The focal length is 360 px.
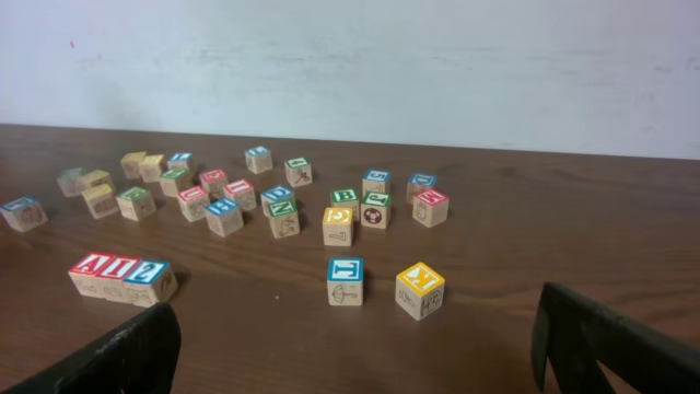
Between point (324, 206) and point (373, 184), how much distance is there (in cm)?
6.9

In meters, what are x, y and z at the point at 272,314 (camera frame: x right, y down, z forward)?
(-0.064, 0.104, 0.309)

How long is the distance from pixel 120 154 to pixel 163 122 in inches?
4.58

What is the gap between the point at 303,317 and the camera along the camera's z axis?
0.30m

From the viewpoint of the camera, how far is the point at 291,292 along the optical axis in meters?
0.33

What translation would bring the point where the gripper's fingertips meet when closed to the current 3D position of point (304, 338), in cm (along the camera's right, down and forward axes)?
(-3.4, 8.1, 19.2)

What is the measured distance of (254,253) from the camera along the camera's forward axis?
15.01 inches

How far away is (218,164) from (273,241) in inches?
9.53

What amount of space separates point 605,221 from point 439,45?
0.32 m

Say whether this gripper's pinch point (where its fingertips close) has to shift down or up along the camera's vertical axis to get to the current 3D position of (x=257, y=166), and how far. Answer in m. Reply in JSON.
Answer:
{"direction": "up", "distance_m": 0.077}

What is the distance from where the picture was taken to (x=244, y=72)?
61.6 centimetres

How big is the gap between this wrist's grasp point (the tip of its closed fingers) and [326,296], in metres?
0.24

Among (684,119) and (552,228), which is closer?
(552,228)

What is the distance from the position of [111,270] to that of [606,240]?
1.633 ft

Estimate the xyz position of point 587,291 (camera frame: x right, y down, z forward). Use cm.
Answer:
(21.8, 8.7, 31.7)

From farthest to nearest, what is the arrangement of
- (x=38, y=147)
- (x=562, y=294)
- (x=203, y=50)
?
(x=38, y=147) > (x=203, y=50) > (x=562, y=294)

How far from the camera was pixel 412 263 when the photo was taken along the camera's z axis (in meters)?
0.36

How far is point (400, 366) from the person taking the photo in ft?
0.86

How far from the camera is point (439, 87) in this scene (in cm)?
55.3

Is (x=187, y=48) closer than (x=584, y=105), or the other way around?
(x=584, y=105)

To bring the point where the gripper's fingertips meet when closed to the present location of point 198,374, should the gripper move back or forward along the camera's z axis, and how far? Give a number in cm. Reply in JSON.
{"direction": "forward", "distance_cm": 16.8}

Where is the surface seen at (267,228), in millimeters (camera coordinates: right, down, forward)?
(-93, 39, 420)

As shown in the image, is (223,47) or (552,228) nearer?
(552,228)

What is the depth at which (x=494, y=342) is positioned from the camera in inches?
10.92

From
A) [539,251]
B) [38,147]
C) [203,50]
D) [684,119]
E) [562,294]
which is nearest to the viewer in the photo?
[562,294]

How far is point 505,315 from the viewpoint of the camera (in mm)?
298

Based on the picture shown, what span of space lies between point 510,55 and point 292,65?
0.34 m
